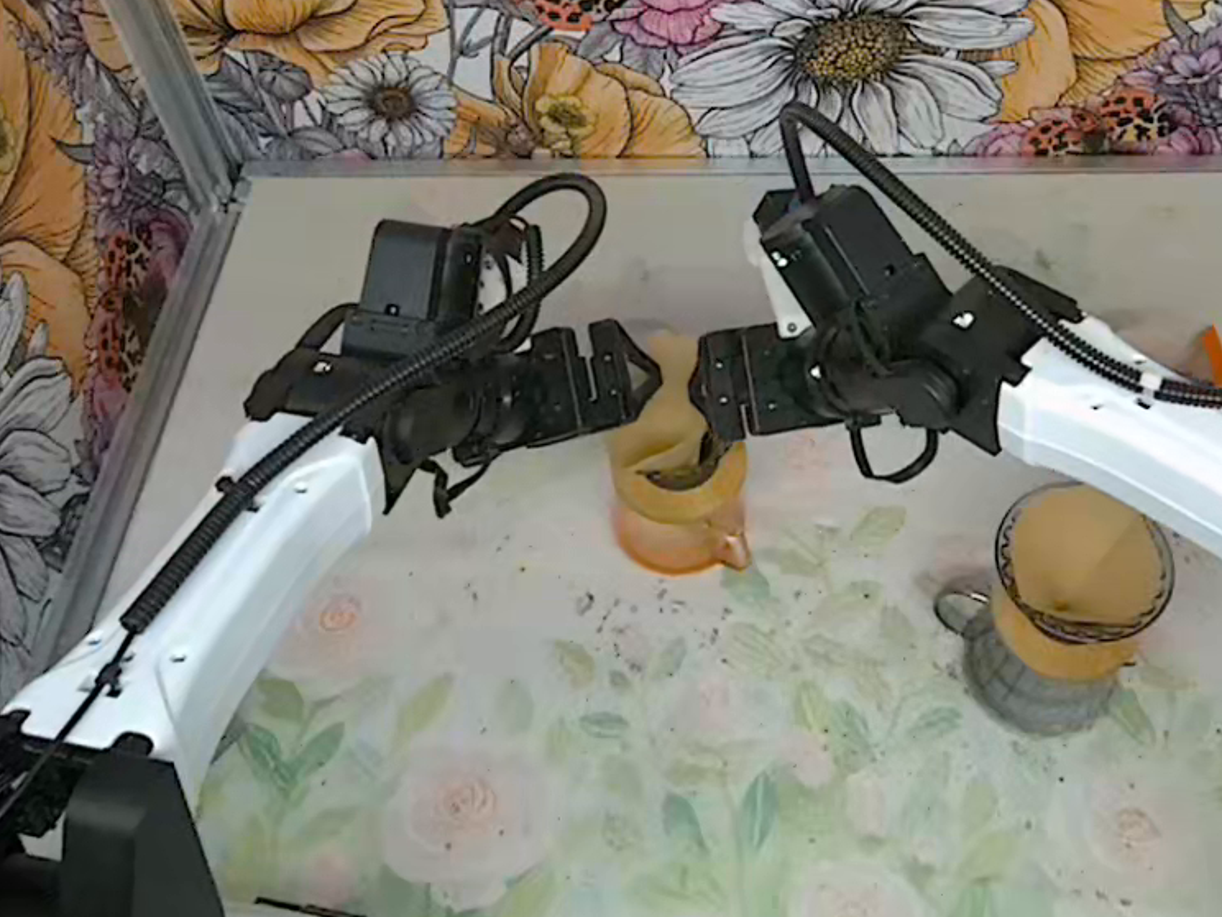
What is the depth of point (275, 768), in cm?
86.5
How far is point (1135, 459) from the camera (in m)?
0.55
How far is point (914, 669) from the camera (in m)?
0.91
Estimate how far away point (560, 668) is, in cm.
91.3
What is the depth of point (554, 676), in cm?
91.1
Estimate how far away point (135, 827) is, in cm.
41.0
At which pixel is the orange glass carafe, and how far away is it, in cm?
(670, 548), 97.3 cm
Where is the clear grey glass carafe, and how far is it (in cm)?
(961, 595), 86.9 cm
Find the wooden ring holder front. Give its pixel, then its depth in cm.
(1029, 648), 80.8 cm
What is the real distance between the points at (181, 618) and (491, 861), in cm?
43.3
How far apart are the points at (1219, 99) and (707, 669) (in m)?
0.75
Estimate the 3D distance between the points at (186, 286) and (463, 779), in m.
0.61
